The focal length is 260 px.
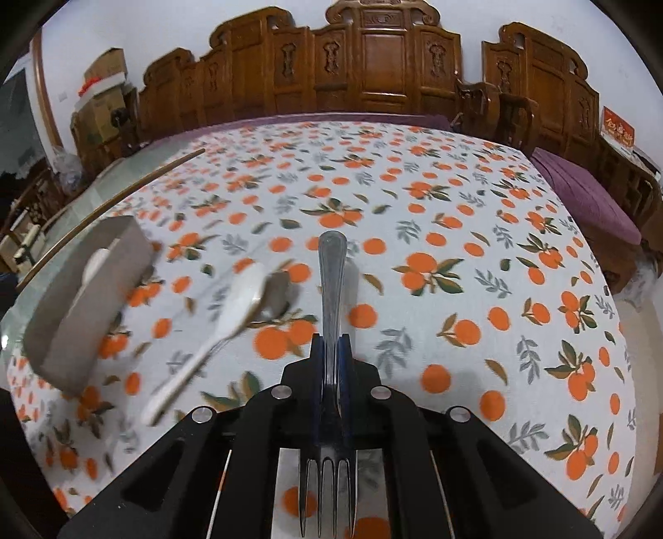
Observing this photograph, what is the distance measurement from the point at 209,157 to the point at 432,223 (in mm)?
454

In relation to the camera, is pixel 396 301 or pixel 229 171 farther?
pixel 229 171

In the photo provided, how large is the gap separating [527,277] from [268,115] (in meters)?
1.34

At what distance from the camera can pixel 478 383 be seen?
139 mm

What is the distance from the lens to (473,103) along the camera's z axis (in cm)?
56.9

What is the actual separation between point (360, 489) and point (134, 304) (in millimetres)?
258

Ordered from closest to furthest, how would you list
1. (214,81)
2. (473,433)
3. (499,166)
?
(473,433), (499,166), (214,81)

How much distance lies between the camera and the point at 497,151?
0.39 meters

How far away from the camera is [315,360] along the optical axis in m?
0.10

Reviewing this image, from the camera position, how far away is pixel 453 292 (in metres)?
0.19

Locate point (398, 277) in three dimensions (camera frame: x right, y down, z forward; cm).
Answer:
(5.6, -0.2, 20.3)

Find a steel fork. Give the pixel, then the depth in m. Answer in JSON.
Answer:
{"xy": [332, 274], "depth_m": 0.160}

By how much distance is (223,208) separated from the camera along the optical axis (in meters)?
0.30

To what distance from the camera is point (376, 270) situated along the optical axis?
209 mm

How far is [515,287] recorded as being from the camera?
0.604ft

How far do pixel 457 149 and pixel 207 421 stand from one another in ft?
1.68

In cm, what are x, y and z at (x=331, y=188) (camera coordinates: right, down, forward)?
(0.2, -11.4, 30.2)

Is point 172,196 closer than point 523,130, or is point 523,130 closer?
point 172,196
